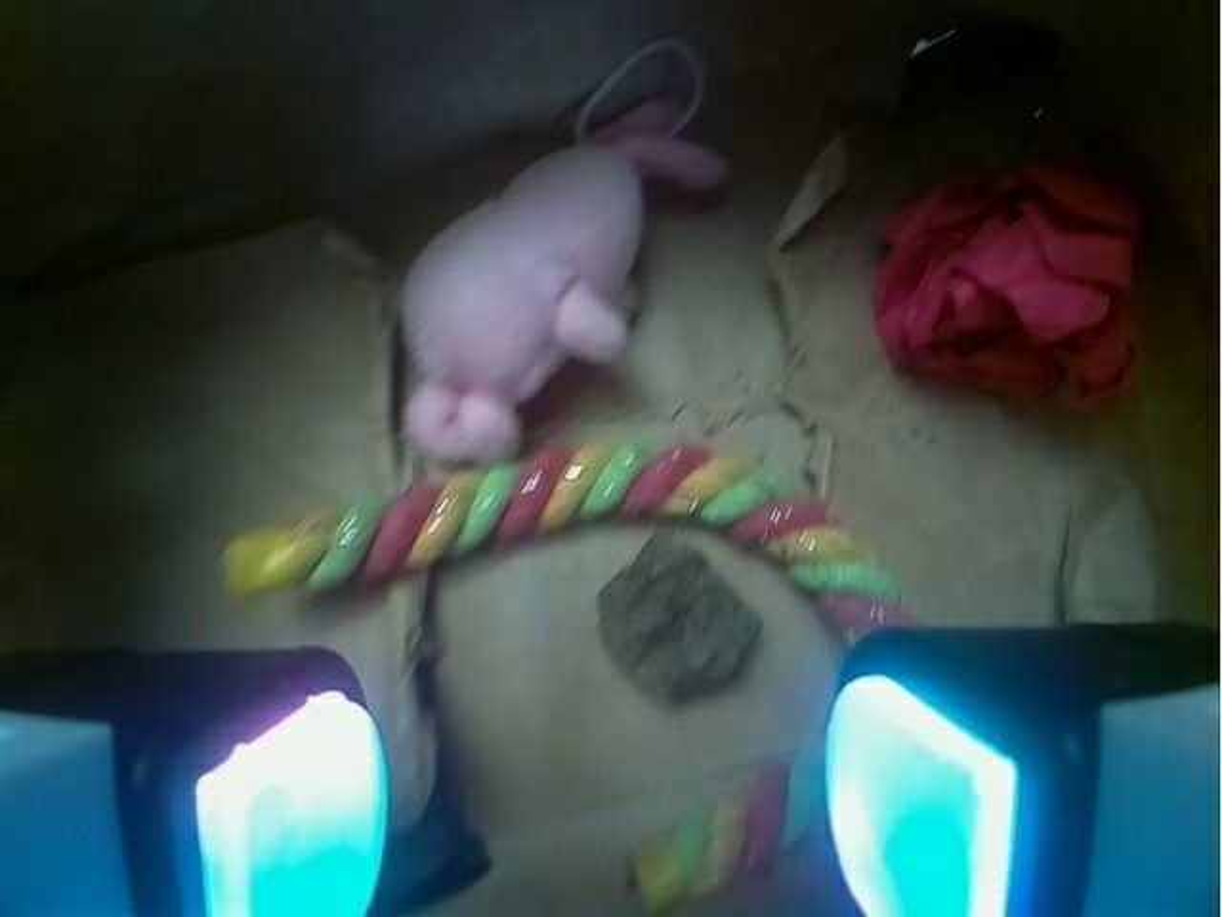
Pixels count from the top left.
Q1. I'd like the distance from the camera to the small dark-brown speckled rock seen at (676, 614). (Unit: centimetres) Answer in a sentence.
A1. Measured from the camera, the small dark-brown speckled rock seen at (676, 614) is 13.5cm away.

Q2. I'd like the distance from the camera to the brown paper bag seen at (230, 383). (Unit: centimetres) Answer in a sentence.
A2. Measured from the camera, the brown paper bag seen at (230, 383) is 15.5cm away.

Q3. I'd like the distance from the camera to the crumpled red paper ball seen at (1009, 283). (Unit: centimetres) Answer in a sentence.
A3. Measured from the camera, the crumpled red paper ball seen at (1009, 283) is 11.6cm away.

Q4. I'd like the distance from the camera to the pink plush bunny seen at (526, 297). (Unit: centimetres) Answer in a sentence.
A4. Measured from the camera, the pink plush bunny seen at (526, 297) is 12.8cm away.

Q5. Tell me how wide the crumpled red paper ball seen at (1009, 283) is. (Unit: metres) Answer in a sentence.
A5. The crumpled red paper ball seen at (1009, 283) has a width of 0.053m.

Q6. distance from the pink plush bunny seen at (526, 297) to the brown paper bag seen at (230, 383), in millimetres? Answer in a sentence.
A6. The distance from the pink plush bunny seen at (526, 297) to the brown paper bag seen at (230, 383) is 83mm.

